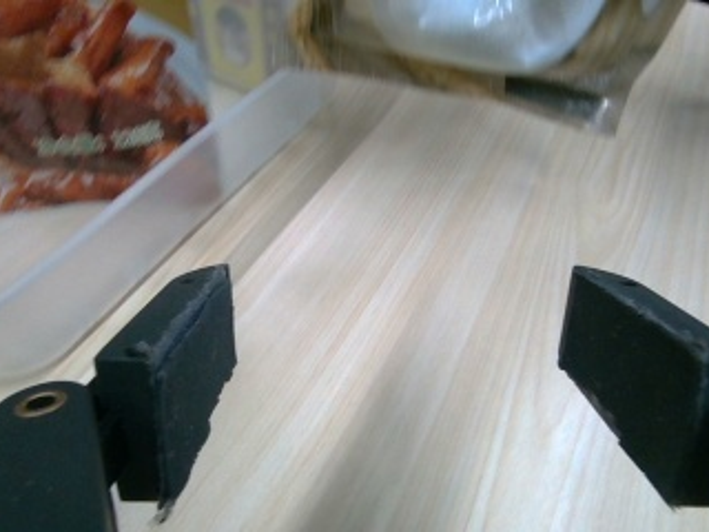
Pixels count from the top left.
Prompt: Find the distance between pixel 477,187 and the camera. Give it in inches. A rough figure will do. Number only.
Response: 10

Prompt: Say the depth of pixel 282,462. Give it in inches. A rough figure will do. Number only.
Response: 6

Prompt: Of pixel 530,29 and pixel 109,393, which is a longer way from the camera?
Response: pixel 530,29

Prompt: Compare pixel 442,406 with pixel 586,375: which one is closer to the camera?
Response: pixel 586,375

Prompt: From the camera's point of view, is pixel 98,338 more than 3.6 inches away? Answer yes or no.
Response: Yes

